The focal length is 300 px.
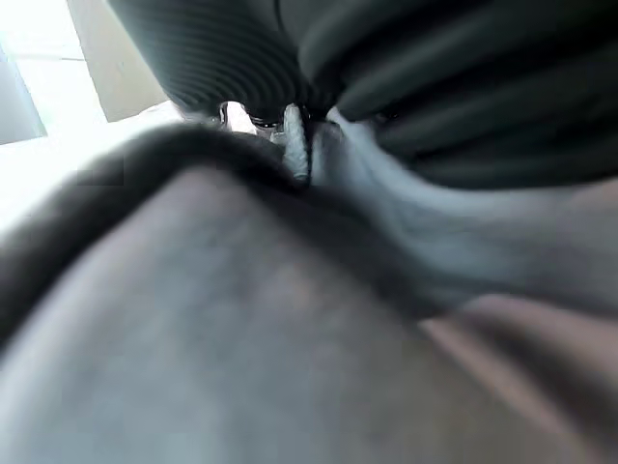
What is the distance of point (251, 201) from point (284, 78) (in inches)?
1.27

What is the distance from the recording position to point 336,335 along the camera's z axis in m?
0.061

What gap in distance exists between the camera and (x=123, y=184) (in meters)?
0.073

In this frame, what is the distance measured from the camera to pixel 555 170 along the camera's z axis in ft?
0.200

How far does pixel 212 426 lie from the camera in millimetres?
50

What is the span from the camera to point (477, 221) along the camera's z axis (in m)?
0.073

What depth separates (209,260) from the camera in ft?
0.223

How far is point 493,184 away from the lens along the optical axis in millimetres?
67

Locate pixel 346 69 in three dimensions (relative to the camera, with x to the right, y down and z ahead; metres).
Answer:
(0.006, -0.037, 0.063)

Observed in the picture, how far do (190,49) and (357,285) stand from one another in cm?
6.6

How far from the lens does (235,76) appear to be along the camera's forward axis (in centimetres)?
7.5

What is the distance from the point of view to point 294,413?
0.052m

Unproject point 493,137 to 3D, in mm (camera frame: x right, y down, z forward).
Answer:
(36, -23, 61)

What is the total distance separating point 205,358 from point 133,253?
0.029m

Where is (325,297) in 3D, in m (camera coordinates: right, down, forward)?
(0.002, 0.011, 0.066)

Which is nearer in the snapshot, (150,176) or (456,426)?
(456,426)

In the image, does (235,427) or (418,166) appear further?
(418,166)

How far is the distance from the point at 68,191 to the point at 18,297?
0.94 inches
